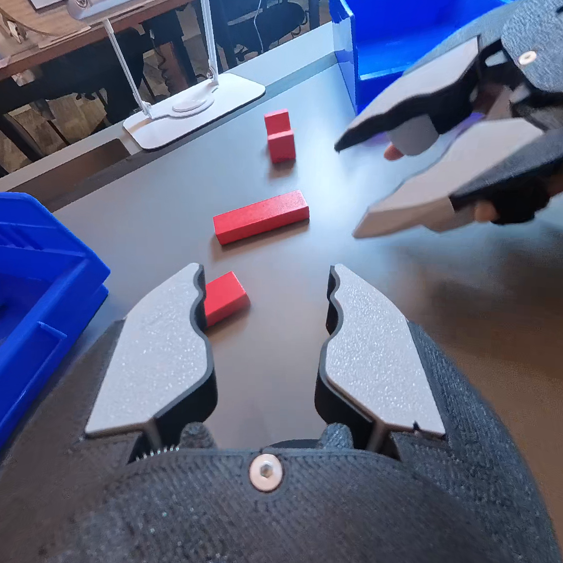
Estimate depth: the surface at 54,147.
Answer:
~2.360 meters
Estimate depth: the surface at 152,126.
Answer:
~0.449 meters
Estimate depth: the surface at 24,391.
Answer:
~0.175 meters
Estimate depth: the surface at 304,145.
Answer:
~0.346 meters
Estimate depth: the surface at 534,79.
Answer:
~0.131 meters
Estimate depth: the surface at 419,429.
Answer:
~0.062 meters
